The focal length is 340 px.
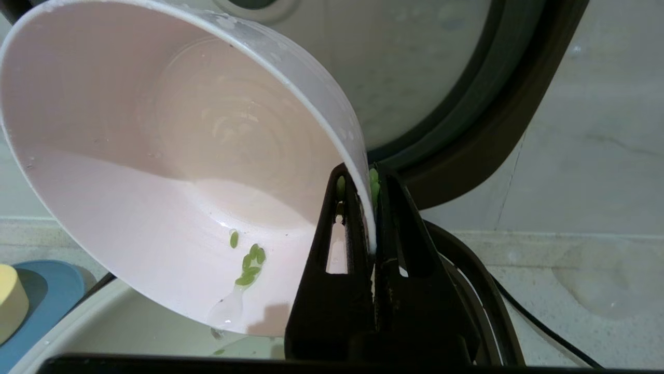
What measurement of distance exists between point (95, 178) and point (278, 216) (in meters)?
0.088

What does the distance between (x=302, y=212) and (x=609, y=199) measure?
1.211 feet

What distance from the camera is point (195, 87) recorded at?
15.2 centimetres

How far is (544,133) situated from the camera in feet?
1.088

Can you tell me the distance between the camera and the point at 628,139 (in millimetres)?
316

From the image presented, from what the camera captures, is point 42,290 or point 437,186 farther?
point 42,290

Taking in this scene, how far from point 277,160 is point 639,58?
1.038 feet

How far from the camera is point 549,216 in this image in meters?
0.393

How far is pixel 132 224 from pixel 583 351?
408mm

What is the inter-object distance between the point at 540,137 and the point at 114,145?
361mm

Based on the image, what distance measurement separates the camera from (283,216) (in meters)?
0.183

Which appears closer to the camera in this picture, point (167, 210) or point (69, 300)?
point (167, 210)

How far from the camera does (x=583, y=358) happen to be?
31.6cm

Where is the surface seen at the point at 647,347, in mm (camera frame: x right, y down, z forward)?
(309, 156, 326)

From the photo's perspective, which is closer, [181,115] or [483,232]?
[181,115]

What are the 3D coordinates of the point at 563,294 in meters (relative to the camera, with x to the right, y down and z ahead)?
(0.262, 0.119, 0.375)

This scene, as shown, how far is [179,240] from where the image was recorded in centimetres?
17.6

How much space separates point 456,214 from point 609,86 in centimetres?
19.7

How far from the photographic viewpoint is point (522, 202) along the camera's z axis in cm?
38.9

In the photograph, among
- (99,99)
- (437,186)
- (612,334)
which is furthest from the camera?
(612,334)

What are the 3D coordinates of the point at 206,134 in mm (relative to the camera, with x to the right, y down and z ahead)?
(-62, -27, 165)

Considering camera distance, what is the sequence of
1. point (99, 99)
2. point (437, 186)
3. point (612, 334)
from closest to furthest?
1. point (99, 99)
2. point (437, 186)
3. point (612, 334)

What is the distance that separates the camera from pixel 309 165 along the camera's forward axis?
16.1 cm
